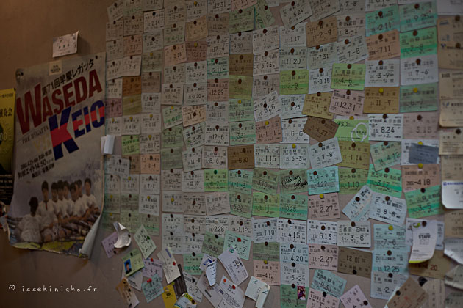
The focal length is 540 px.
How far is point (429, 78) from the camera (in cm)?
118.4
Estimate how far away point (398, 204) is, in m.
1.203
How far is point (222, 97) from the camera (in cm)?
143.5
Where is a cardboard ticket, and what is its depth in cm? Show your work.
Pixel: (420, 177)
Opposite edges: (402, 180), (439, 174)
Apparent size = sqrt((439 - 402)^2 + (180 - 174)^2) = 37 px
Actual size ≈ 8.4 cm
Depth = focal length * actual size / apparent size = 540 * 8.4 / 37 = 122.6 cm
